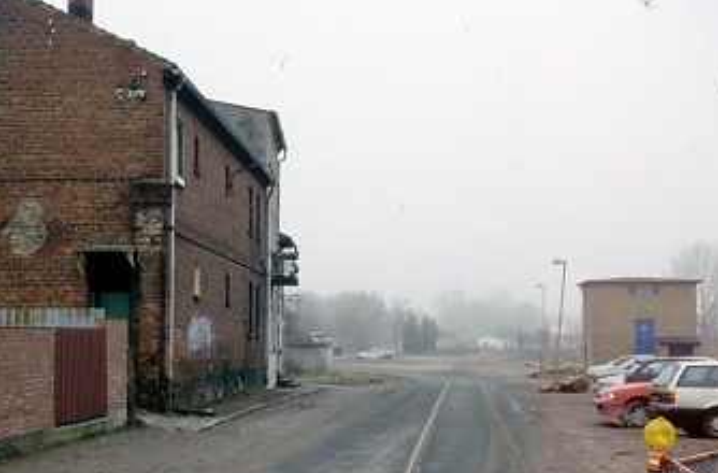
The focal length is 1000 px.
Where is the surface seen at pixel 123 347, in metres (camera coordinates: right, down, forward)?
(-4.91, 2.30, 20.47)

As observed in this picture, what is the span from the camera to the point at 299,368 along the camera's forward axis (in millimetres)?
56905

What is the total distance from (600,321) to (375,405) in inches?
1404

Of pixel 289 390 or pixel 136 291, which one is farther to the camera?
pixel 289 390

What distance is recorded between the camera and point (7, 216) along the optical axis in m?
22.8

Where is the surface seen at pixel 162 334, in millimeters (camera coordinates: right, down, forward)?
(-4460, 2211, 22351)

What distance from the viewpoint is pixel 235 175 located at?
31.4 meters

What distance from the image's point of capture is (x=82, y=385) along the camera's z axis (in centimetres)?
1810

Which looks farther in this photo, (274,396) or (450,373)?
(450,373)

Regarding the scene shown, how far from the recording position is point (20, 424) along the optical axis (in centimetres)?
1538

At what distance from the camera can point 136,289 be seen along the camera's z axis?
73.3 ft

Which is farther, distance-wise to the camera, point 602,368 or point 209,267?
point 602,368

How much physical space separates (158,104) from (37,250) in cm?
438

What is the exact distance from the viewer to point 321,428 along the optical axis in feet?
69.3

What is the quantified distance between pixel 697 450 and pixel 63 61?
51.6 ft

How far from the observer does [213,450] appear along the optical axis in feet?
54.7

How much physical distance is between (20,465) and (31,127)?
1087 centimetres

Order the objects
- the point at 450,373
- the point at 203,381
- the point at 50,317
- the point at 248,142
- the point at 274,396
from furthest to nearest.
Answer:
the point at 450,373 > the point at 248,142 > the point at 274,396 > the point at 203,381 > the point at 50,317

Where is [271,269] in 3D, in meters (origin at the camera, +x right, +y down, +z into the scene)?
(-3.57, 1.36, 40.80)

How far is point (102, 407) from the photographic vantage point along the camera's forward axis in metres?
19.1

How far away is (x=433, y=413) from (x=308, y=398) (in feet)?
24.2

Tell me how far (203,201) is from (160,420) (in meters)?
7.29

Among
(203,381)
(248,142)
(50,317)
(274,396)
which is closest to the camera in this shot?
(50,317)
